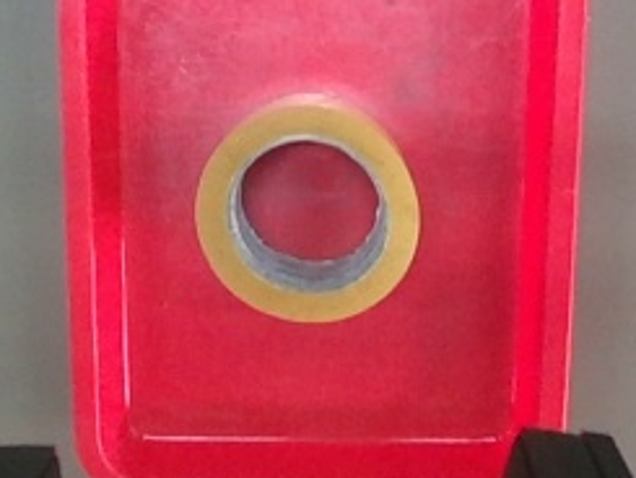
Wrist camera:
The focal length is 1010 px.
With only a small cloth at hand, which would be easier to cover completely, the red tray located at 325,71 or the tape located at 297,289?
the tape
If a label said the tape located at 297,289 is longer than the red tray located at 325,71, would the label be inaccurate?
yes
